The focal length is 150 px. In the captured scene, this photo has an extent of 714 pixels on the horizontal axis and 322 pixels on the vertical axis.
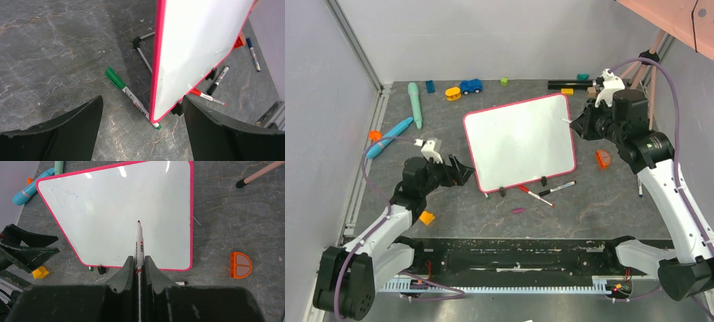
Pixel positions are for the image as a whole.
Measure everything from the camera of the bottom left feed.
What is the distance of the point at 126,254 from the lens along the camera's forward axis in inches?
15.90

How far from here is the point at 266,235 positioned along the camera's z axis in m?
0.367

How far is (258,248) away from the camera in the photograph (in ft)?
1.205

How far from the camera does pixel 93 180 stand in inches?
11.54

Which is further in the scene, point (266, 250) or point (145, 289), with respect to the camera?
point (266, 250)

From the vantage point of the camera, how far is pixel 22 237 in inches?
16.34

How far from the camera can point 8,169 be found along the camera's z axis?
63.2cm

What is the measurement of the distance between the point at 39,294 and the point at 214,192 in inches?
18.94

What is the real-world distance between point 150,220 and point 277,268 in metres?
0.329

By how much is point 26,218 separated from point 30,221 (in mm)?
29

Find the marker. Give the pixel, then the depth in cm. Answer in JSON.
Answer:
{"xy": [139, 238], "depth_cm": 16.0}

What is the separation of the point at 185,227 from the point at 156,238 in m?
0.073

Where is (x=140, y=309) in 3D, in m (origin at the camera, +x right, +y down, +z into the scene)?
(-0.001, 0.042, 0.089)

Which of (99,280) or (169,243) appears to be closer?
(169,243)

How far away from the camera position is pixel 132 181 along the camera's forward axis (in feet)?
0.904

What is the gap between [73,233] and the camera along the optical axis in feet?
1.328

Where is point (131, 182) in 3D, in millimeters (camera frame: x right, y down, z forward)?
(-20, -115, 277)
